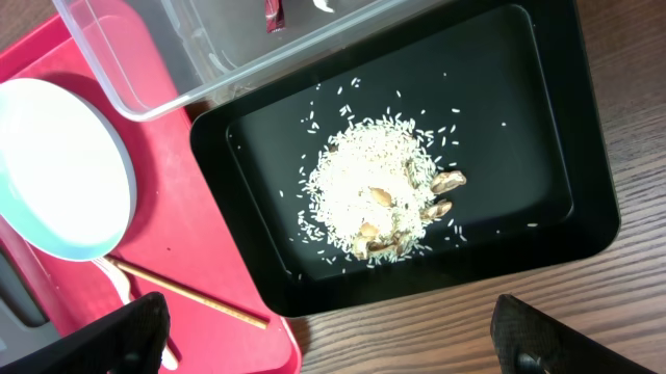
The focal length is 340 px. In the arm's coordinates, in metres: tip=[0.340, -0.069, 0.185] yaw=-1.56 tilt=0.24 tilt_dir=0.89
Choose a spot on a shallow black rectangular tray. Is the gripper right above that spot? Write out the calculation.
Shallow black rectangular tray: at (261, 281)
Going straight down, the gripper lands at: (374, 168)
Gap right in the picture ≈ -0.093 m
Gap up in the picture ≈ -0.101 m
Picture right, in the arm's axes = (cos(yaw), sin(yaw)) = (cos(-1.56), sin(-1.56)) = (0.011, -1.000)
Picture up, in the arm's axes = (-sin(yaw), cos(yaw)) = (1.000, 0.011)
Move = gap right × picture right + gap up × picture up = -0.093 × (0.011, -1.000) + (-0.101) × (1.000, 0.011) = (-0.102, 0.092) m
Goal = tip + move = (0.340, -0.069) + (-0.102, 0.092) = (0.238, 0.023) m
Length of the move = √((-0.102)² + 0.092²) = 0.137 m
Lined up (within 0.02 m)? 0.137 ≥ 0.02, so no
